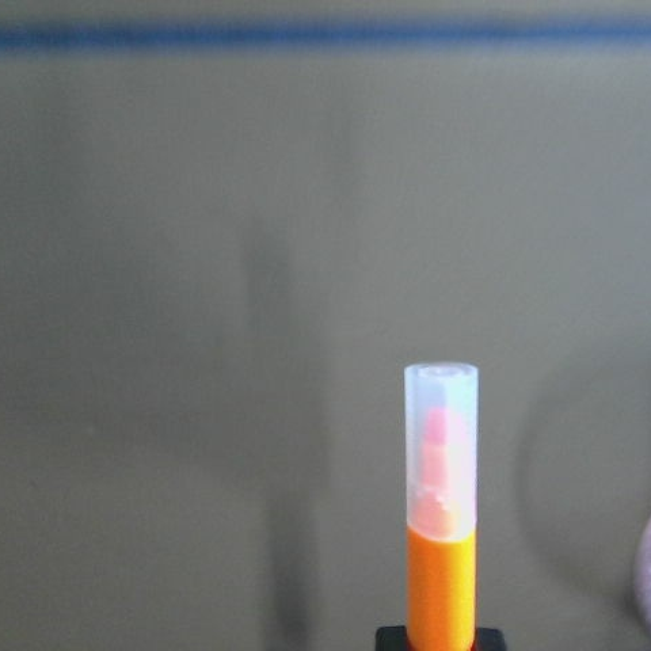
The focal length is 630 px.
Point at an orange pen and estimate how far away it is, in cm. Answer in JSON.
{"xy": [440, 389], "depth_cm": 13.5}
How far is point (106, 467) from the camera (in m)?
0.206
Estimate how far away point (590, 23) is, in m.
0.208
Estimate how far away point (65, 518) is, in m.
0.206
